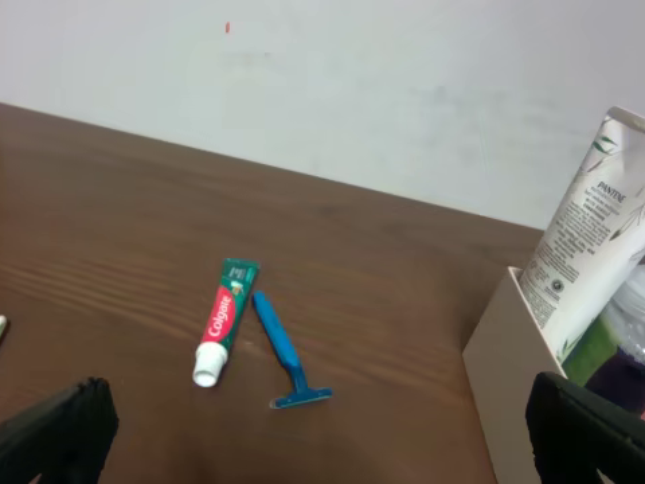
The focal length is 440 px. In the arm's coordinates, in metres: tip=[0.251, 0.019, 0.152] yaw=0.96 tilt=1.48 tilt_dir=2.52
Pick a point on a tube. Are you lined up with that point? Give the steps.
Tube: at (610, 230)
Spot straight below the gripper: below the image
Offset right in the image: about 0.175 m
Offset up in the image: about 0.152 m
Image right, in the arm's axes = (cos(yaw), sin(yaw)) = (cos(0.96), sin(0.96)) = (0.574, 0.819)
Image up, in the arm's axes = (-sin(yaw), cos(yaw)) = (-0.819, 0.574)
Move = offset right * image right + offset up * image up = 0.175 * (0.574, 0.819) + 0.152 * (-0.819, 0.574) = (-0.024, 0.231) m
Goal = tip + move = (0.251, 0.019) + (-0.024, 0.231) = (0.227, 0.250) m
Distance to move = sqrt((-0.024)^2 + 0.231^2) = 0.232 m
Lined up (within 0.02 m)? 0.232 >= 0.02, so no
